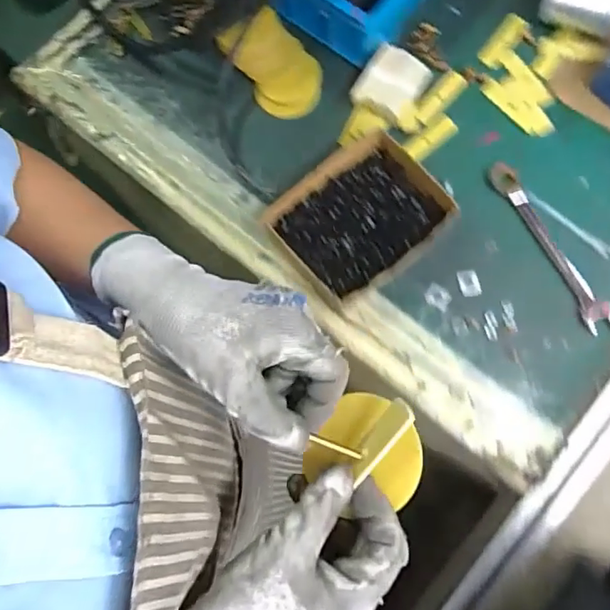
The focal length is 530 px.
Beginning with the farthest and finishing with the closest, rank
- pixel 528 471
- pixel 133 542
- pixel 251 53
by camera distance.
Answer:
pixel 251 53 > pixel 528 471 > pixel 133 542

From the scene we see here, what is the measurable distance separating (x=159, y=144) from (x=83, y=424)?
0.49m

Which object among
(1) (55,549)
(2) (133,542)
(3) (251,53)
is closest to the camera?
(1) (55,549)

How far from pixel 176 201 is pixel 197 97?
144mm

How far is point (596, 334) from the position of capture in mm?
558

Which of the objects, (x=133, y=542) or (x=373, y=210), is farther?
(x=373, y=210)

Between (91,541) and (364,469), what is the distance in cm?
15.2

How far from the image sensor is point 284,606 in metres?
0.28

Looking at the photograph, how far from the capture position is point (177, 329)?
11.39 inches

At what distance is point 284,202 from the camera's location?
0.59 m

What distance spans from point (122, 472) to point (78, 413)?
3.6 centimetres

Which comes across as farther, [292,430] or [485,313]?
[485,313]

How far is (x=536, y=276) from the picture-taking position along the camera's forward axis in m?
0.58

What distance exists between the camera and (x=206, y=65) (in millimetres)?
669

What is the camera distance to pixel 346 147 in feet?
2.00

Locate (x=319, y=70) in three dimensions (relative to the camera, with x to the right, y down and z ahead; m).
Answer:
(0.018, -0.284, 0.647)

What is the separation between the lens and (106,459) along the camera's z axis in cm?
24.7

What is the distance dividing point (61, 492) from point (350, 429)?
16.9cm

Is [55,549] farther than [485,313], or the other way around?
[485,313]

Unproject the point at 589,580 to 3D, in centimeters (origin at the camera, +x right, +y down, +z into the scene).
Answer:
(27.0, 26.2, 50.6)

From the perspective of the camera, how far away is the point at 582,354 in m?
0.56

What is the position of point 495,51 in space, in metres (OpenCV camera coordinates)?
(0.232, -0.308, 0.648)

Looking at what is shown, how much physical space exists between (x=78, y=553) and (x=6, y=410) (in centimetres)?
6.8
